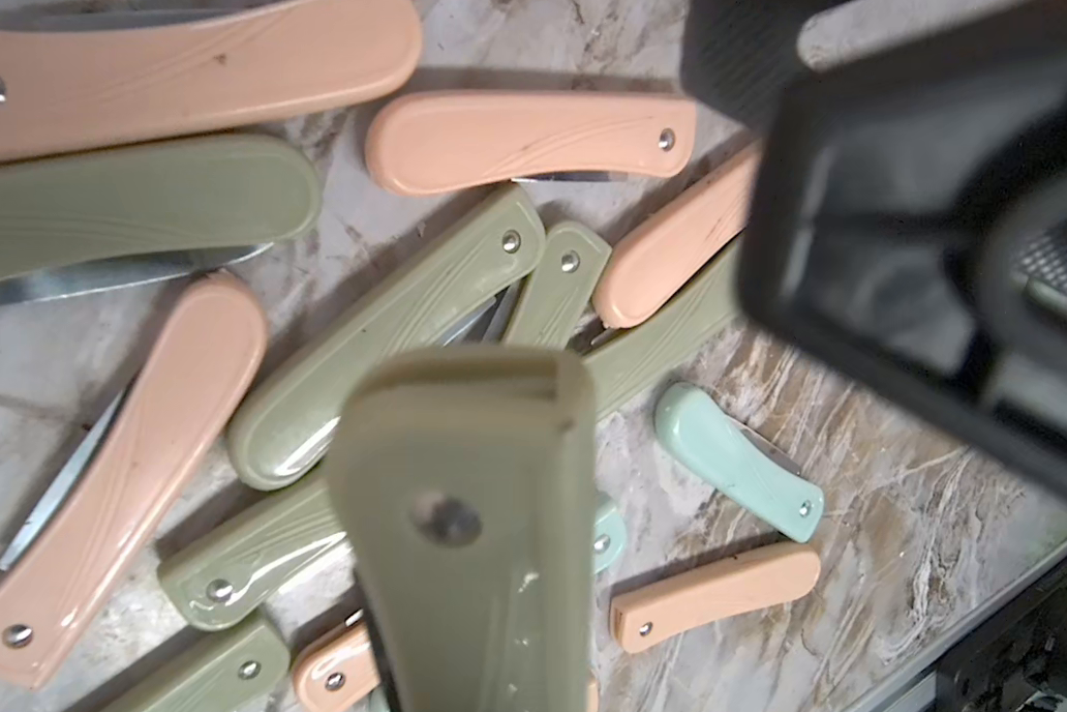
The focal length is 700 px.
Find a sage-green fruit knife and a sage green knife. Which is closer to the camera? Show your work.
Sage-green fruit knife: pixel (130, 216), depth ≈ 14.4 cm
Sage green knife: pixel (482, 255), depth ≈ 18.1 cm
Compare the depths: 14.4 < 18.1
Closer: sage-green fruit knife
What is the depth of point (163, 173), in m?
0.145
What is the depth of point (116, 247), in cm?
14.4
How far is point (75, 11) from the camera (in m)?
0.140
